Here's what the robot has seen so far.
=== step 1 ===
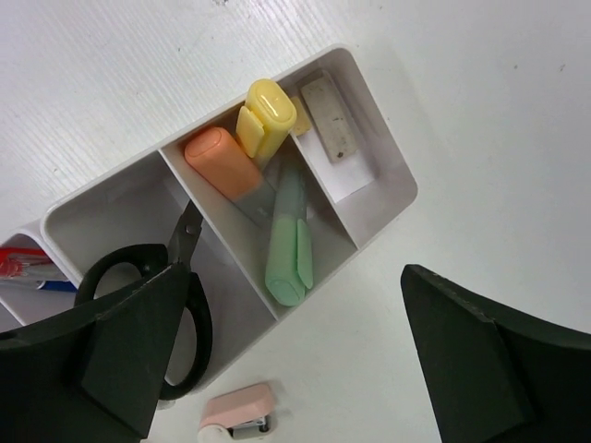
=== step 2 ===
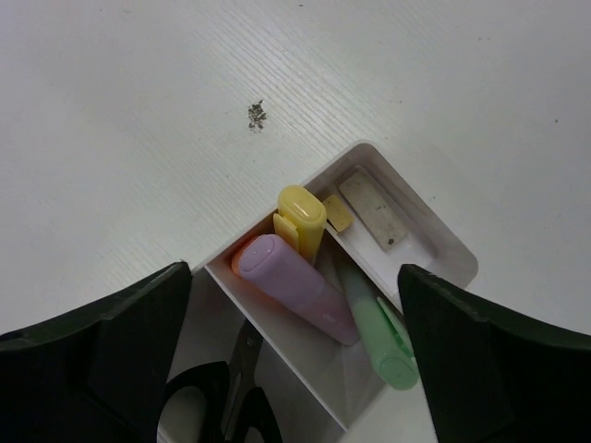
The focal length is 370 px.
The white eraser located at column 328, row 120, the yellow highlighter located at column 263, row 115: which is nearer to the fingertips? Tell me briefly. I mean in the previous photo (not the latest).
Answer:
That would be the yellow highlighter.
